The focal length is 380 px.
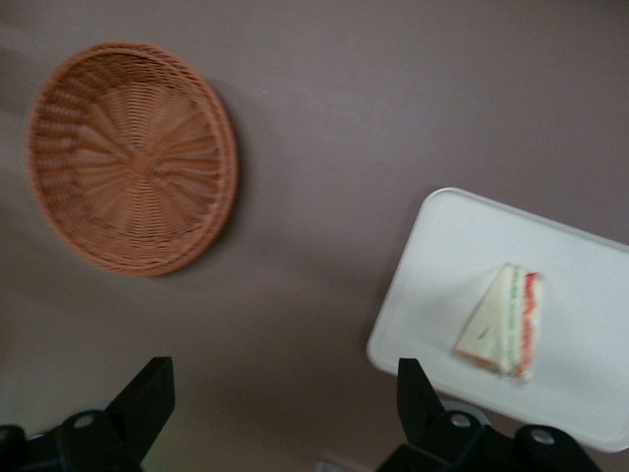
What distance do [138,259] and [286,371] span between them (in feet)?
0.866

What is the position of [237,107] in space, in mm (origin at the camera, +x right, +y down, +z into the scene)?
(-106, -178, 506)

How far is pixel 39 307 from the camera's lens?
0.596 m

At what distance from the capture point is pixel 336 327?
0.541 metres

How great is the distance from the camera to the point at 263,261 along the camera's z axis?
53.7 cm

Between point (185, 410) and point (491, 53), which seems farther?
point (185, 410)

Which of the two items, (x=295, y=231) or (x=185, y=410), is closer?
(x=295, y=231)

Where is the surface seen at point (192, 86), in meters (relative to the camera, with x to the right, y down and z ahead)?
(-0.149, -0.185, 0.453)

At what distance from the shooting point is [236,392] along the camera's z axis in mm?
577

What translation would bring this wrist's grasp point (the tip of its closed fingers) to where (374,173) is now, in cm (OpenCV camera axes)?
(8.8, -14.1, 33.6)

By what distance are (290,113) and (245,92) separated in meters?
0.066

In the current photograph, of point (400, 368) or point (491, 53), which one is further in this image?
point (491, 53)

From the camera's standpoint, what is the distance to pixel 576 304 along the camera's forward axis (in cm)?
49.3

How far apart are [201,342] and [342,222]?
0.912ft

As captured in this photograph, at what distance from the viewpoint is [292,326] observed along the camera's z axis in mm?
548

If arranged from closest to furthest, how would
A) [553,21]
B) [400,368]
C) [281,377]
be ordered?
[400,368] → [553,21] → [281,377]

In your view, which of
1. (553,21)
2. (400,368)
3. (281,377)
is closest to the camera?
(400,368)

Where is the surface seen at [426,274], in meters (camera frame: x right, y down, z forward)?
(0.146, 0.045, 0.511)

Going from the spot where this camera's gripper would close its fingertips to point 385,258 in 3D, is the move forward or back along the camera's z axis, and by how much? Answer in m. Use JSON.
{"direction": "forward", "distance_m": 0.352}

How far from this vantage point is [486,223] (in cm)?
49.1

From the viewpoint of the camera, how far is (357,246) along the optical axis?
51.8 centimetres

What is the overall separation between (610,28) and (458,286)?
13.68 inches

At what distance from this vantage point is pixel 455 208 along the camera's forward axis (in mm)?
493

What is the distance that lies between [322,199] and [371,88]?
0.153 m

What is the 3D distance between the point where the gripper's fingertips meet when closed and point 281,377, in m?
0.429

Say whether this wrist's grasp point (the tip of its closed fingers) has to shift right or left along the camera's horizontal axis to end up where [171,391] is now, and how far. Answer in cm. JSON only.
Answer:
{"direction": "left", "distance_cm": 4.4}

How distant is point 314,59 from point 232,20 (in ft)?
0.392
